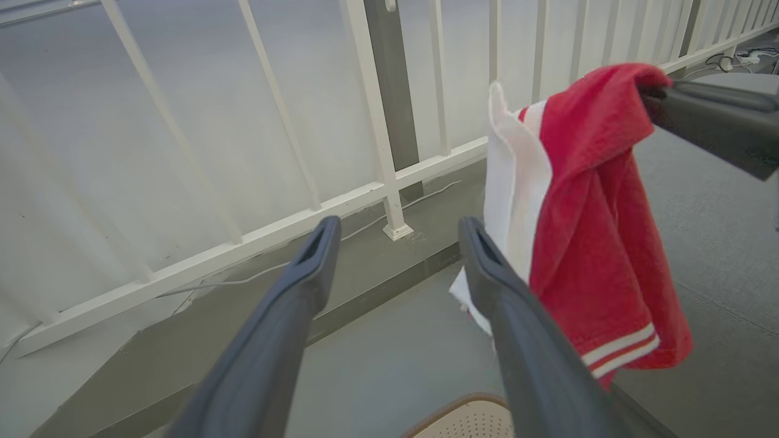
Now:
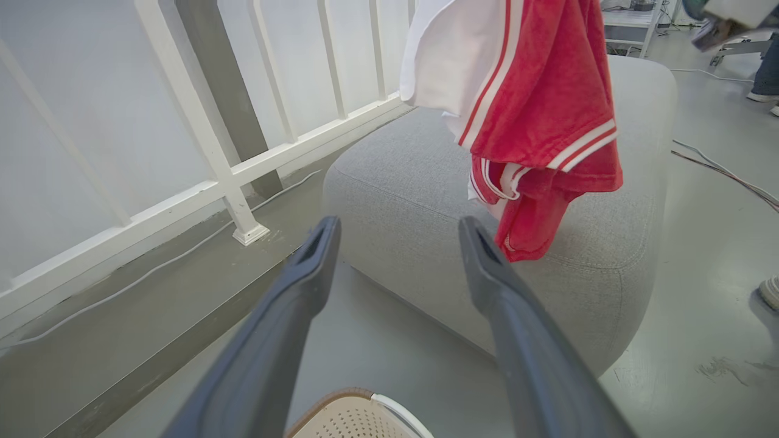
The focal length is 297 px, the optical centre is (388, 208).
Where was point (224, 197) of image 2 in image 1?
[385, 197]
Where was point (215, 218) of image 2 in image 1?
[366, 211]
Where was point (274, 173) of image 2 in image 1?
[422, 180]
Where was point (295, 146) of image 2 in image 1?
[447, 159]
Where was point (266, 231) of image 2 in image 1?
[411, 231]
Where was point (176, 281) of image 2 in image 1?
[337, 259]
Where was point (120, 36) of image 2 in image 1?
[327, 58]
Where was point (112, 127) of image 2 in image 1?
[310, 130]
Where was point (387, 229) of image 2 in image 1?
hidden
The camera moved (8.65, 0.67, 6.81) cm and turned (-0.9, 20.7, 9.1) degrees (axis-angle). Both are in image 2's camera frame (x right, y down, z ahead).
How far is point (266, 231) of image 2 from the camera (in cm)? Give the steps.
Match in image 1: (411, 231)
Lens distortion: small
Corrected for the turn = (411, 231) rotated by (0.9, -20.7, -9.1) degrees = (305, 232)
Shift in x = 305 - 266 = 39 px
Pixels from centre = 305 - 388 = -83 px
Depth = (focal length × move right - pixels from centre × move ahead) / shift = (297 × 8.65 - (-83) × 6.81) / 39 = (2569.05 - (-565.23)) / 39 = 3134.28 / 39 = 80.4 cm
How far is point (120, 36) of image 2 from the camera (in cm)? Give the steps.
Match in image 1: (327, 58)
Lens distortion: too large to triangulate
Estimated depth ≈ 64.2 cm
